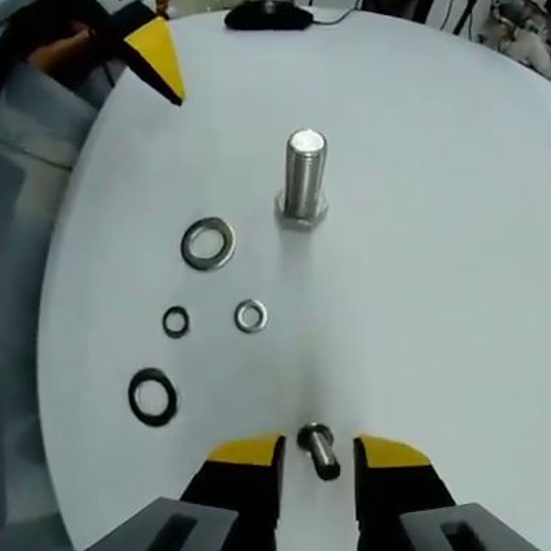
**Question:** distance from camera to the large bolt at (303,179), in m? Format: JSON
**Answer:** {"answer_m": 0.135}

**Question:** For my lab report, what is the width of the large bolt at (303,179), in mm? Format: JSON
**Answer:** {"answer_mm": 20}

